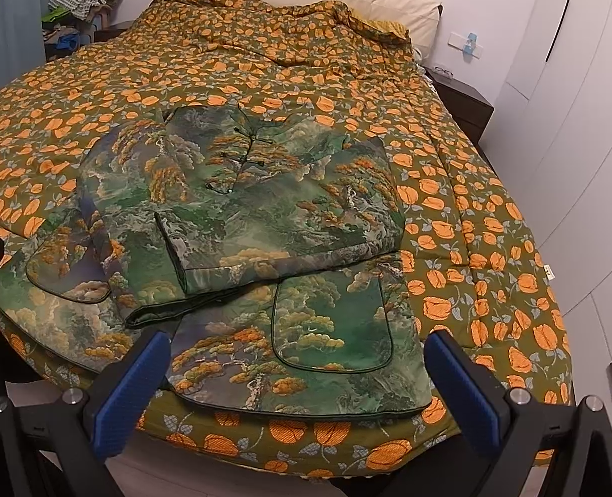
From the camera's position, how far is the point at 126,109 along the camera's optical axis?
60.7 centimetres

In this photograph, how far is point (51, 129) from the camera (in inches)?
20.54

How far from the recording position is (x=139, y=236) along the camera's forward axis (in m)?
0.35

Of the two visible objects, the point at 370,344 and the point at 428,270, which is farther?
the point at 428,270

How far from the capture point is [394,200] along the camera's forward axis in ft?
1.55

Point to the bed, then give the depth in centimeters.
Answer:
[477,202], 60.9 centimeters

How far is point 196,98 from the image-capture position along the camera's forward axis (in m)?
0.69

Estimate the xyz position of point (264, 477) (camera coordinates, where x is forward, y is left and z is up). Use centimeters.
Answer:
(60.5, 9.6, -57.2)

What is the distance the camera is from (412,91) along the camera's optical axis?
3.693ft

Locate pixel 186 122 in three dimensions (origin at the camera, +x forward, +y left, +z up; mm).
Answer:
(559, 244, 257)

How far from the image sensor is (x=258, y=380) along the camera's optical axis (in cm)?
27.8

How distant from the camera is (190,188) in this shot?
1.443ft

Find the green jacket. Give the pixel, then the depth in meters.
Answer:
(246, 232), 0.384 meters

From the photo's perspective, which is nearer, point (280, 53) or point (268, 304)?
point (268, 304)

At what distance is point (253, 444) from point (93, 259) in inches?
11.59

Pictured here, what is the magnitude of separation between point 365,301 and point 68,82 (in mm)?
1156

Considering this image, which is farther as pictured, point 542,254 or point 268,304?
point 542,254

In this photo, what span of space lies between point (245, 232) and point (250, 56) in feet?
3.41

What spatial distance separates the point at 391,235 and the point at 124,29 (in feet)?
7.09
